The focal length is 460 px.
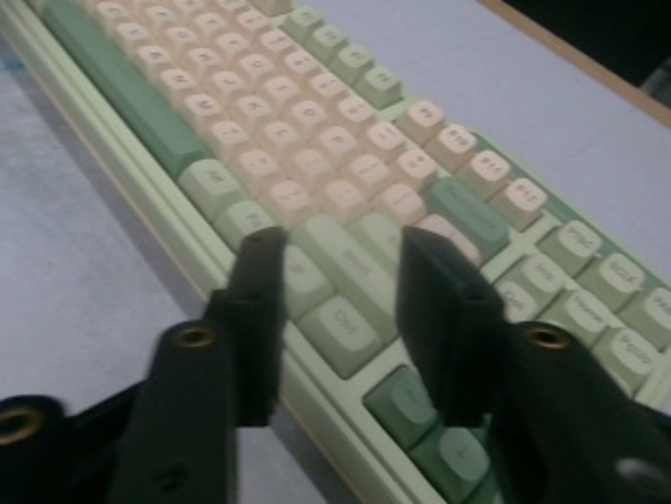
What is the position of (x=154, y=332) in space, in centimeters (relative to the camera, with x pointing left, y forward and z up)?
(6.2, 15.1, -2.7)

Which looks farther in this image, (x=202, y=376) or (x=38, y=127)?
(x=38, y=127)

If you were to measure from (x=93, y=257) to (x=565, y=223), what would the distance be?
0.629ft

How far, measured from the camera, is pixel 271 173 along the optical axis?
0.558ft

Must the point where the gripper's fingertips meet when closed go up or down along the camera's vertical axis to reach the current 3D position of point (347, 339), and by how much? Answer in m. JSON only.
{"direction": "down", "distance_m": 0.020}

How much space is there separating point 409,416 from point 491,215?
0.299 ft

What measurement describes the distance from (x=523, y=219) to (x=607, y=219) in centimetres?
11.3

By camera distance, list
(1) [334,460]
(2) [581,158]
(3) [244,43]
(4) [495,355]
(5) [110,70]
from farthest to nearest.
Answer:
1. (2) [581,158]
2. (3) [244,43]
3. (5) [110,70]
4. (1) [334,460]
5. (4) [495,355]

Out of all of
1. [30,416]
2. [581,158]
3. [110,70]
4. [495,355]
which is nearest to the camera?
[30,416]

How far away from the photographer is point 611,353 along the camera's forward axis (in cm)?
16.1

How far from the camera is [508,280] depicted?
0.173 metres

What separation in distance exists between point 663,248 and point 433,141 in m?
0.163

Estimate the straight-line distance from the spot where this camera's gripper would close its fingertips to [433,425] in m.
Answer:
0.055

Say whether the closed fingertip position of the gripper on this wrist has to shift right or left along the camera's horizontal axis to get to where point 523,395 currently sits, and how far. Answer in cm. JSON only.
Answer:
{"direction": "right", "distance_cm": 2.5}

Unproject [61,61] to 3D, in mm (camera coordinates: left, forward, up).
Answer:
(117, 187, 82)

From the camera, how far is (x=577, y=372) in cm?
6.6

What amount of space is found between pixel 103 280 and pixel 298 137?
9.4 cm

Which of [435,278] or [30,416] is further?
[435,278]

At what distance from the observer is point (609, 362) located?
0.161 meters

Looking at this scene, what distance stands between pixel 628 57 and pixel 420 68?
1.468 metres

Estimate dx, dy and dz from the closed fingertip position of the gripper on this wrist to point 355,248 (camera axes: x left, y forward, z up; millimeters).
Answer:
(-5, 47, 8)

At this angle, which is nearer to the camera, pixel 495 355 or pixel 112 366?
pixel 495 355

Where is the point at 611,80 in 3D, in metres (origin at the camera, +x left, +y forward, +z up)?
(-0.249, 0.429, 0.155)

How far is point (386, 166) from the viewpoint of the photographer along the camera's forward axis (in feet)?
0.638

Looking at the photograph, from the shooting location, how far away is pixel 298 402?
0.140 metres

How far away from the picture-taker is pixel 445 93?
1.005ft

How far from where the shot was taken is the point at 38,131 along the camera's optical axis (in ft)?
0.615
